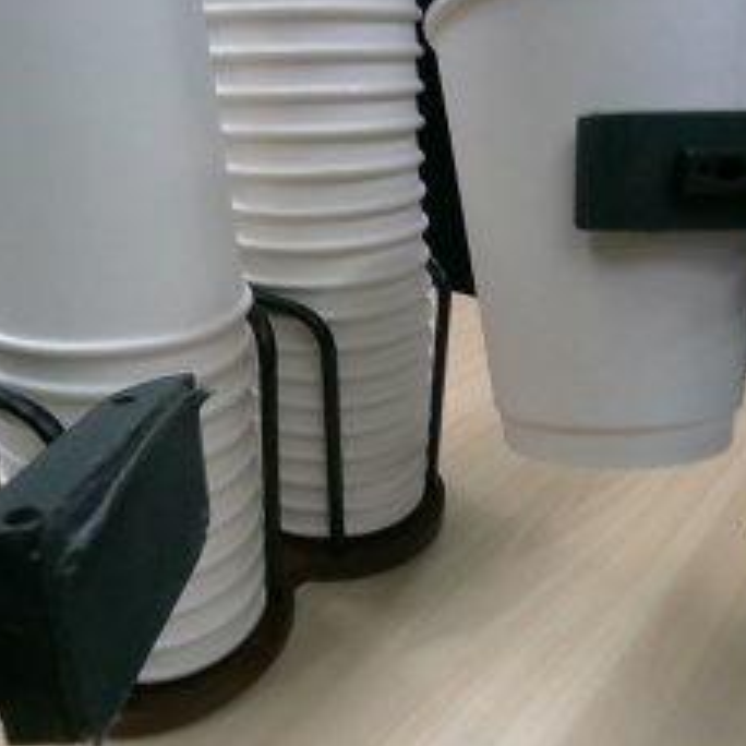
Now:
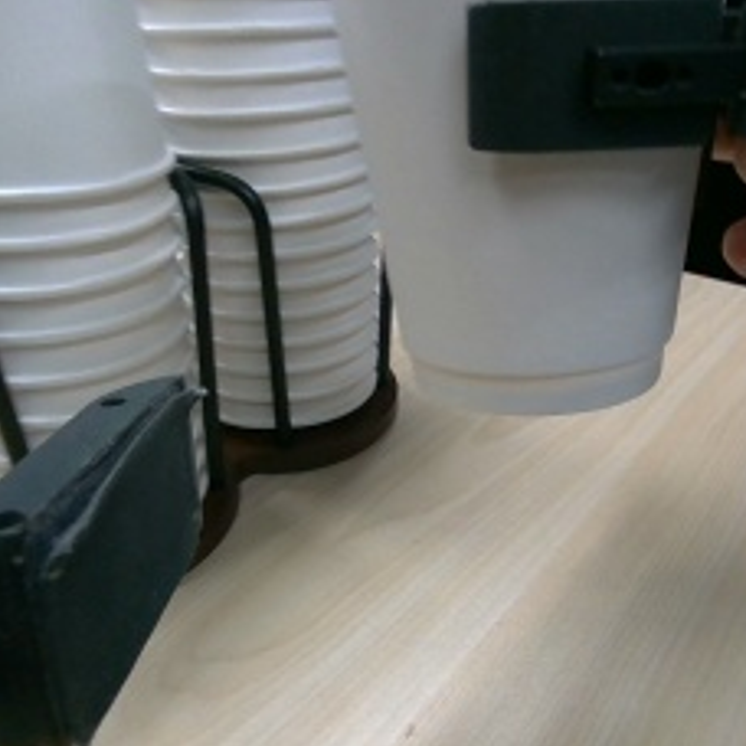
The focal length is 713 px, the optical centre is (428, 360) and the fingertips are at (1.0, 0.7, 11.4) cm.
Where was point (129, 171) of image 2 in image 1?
[213, 318]
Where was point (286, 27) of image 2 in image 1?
[358, 170]
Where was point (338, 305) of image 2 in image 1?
[391, 422]
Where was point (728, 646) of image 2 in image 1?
out of view
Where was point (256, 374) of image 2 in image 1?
[315, 486]
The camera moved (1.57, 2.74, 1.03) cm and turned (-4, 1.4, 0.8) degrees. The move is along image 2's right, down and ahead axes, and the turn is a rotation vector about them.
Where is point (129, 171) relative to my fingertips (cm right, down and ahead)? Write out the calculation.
Same point in image 1: (213, 318)
Lens distortion: small
With the camera's turn undone = (213, 318) rotated by (4, -1.4, -0.8) degrees = (191, 270)
Disparity in y = 270 - 171 = 99 px
Pixels from centre = 270 - 360 = -90 px
Depth = (focal length * move down - pixels from centre * move ahead) / disparity = (713 * 2.74 - (-90) * 1.03) / 99 = (1953.62 - (-92.7)) / 99 = 2046.32 / 99 = 20.7 cm
Right of the camera = (x - centre x) * depth / focal length = (129 - 428) * 20.7 / 713 = -8.7 cm
Down from the camera = (y - centre y) * depth / focal length = (171 - 360) * 20.7 / 713 = -5.5 cm
Offset = (right, down, depth) - fingertips = (-8.7, -5.5, 20.7) - (1.0, 0.7, 11.4) = (-9.7, -6.2, 9.3) cm
Would closing now pinch that exact spot? no
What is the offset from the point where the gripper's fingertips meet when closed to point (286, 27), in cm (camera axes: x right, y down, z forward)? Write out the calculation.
Same point in image 1: (358, 170)
Lens distortion: small
With the camera's turn undone = (358, 170) rotated by (4, -1.4, -0.8) degrees = (336, 116)
Disparity in y = 116 - 27 = 89 px
Pixels from centre = 116 - 360 = -244 px
Depth = (focal length * move down - pixels from centre * move ahead) / disparity = (713 * 2.74 - (-244) * 1.03) / 89 = (1953.62 - (-251.32)) / 89 = 2204.94 / 89 = 24.8 cm
Right of the camera = (x - centre x) * depth / focal length = (286 - 428) * 24.8 / 713 = -4.9 cm
Down from the camera = (y - centre y) * depth / focal length = (27 - 360) * 24.8 / 713 = -11.6 cm
Offset = (right, down, depth) - fingertips = (-4.9, -11.6, 24.8) - (1.0, 0.7, 11.4) = (-5.9, -12.3, 13.4) cm
Would closing now pinch that exact spot? no
